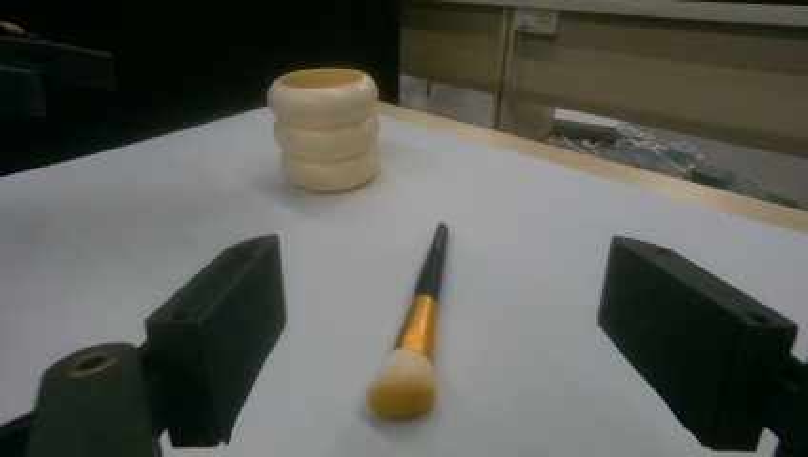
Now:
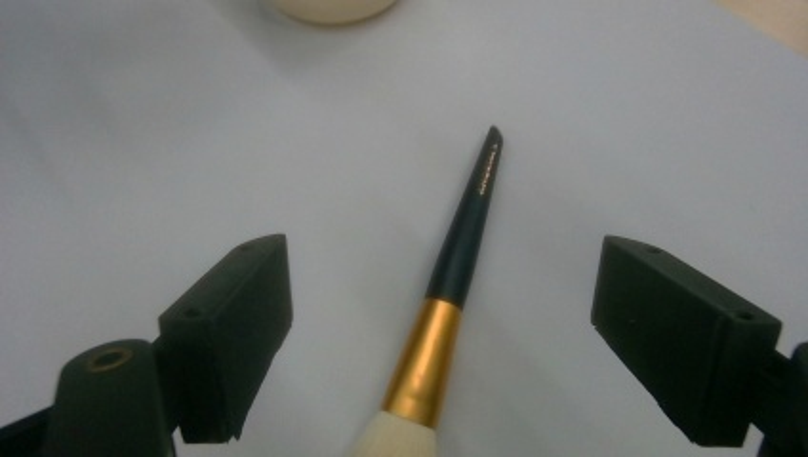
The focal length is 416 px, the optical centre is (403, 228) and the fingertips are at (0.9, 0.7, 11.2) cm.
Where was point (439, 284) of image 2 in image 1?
[423, 287]
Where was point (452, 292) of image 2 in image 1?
[433, 292]
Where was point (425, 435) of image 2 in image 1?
[425, 362]
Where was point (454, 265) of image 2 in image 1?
[431, 279]
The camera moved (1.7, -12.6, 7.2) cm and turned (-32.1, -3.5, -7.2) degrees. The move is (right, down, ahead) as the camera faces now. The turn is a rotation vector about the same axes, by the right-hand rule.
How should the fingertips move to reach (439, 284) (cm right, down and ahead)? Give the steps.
Same point in image 1: (423, 287)
Lens distortion: small
With the camera's turn undone = (423, 287) rotated by (32.1, 3.5, 7.2) degrees = (460, 47)
Shift in y = 47 - 284 = -237 px
Pixels from centre = 47 - 228 = -181 px
Depth = (focal length * move down - pixels from centre * move ahead) / shift = (416 * (-12.6) - (-181) * 7.2) / (-237) = (-5241.6 - (-1303.2)) / (-237) = -3938.4 / (-237) = 16.6 cm
Right of the camera = (x - centre x) * depth / focal length = (439 - 403) * 16.6 / 416 = 1.4 cm
Down from the camera = (y - centre y) * depth / focal length = (284 - 228) * 16.6 / 416 = 2.2 cm
From the fingertips = (right, down, depth) - fingertips = (1.4, 2.2, 16.6) - (0.9, 0.7, 11.2) = (0.5, 1.5, 5.4) cm
Between the fingers? no
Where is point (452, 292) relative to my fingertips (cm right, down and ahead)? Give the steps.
Same point in image 1: (433, 292)
Lens distortion: small
With the camera's turn undone = (433, 292) rotated by (32.1, 3.5, 7.2) degrees = (469, 54)
Shift in y = 54 - 292 = -238 px
Pixels from centre = 54 - 228 = -174 px
Depth = (focal length * move down - pixels from centre * move ahead) / shift = (416 * (-12.6) - (-174) * 7.2) / (-238) = (-5241.6 - (-1252.8)) / (-238) = -3988.8 / (-238) = 16.8 cm
Right of the camera = (x - centre x) * depth / focal length = (452 - 403) * 16.8 / 416 = 2.0 cm
Down from the camera = (y - centre y) * depth / focal length = (292 - 228) * 16.8 / 416 = 2.6 cm
From the fingertips = (right, down, depth) - fingertips = (2.0, 2.6, 16.8) - (0.9, 0.7, 11.2) = (1.1, 1.9, 5.6) cm
Between the fingers? no
